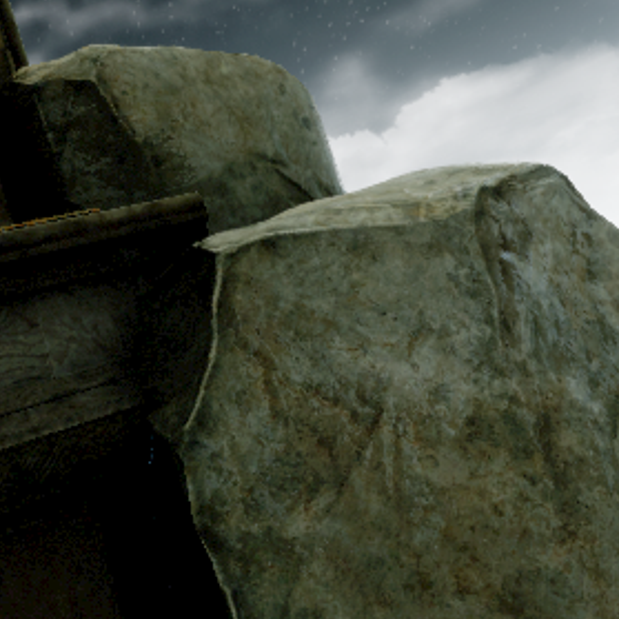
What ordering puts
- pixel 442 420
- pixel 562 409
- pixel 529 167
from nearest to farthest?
pixel 442 420
pixel 562 409
pixel 529 167

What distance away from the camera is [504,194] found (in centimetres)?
365

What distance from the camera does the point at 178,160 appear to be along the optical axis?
4313 mm

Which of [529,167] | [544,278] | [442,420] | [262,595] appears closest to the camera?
[262,595]

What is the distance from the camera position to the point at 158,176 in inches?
166

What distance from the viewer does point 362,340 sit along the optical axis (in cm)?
311

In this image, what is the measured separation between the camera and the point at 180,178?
14.1ft

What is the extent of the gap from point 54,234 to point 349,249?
137cm

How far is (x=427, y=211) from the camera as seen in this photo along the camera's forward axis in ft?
11.1

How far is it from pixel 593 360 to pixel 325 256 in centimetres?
140

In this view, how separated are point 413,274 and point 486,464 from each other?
0.84m

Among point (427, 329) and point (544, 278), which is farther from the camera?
point (544, 278)

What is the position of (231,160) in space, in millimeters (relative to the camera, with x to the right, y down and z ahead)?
(-530, -1002, 4632)

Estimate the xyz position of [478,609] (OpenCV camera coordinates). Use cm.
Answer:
(62, 115, 301)

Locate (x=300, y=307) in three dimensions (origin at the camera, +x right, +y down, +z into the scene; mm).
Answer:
(-55, -22, 3067)

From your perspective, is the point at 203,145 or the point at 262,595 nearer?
the point at 262,595

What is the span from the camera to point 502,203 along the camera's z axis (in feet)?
11.8

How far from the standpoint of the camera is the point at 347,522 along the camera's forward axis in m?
2.95

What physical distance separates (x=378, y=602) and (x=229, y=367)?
1060 millimetres

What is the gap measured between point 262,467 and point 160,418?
0.51 meters

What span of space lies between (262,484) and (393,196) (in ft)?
5.43

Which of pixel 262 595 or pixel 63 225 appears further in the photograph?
pixel 63 225

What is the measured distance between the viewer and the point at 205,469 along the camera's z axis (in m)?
2.85
